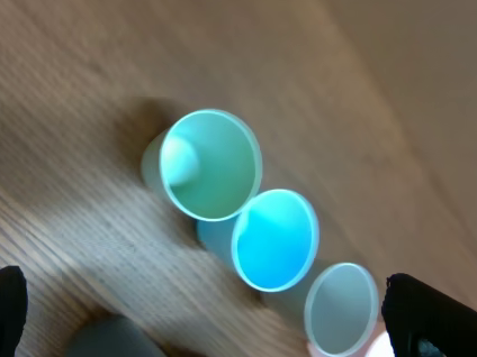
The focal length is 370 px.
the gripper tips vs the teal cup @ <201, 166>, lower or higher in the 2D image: lower
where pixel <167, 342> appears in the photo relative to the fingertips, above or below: below
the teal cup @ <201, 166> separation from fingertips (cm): 22.7
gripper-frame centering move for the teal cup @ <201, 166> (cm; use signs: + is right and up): (-0.4, -7.7)
